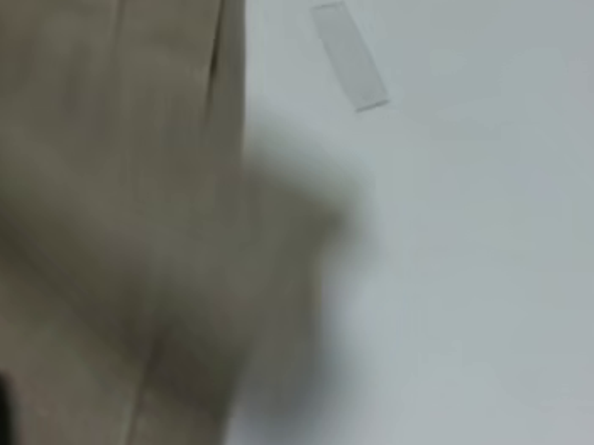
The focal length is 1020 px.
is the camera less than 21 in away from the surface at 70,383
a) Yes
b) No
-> a) Yes
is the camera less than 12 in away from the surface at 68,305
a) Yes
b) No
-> a) Yes
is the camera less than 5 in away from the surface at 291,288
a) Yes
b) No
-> b) No
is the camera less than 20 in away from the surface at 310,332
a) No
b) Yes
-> b) Yes
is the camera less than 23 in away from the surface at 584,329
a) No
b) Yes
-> b) Yes
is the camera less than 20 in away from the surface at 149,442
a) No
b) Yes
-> b) Yes
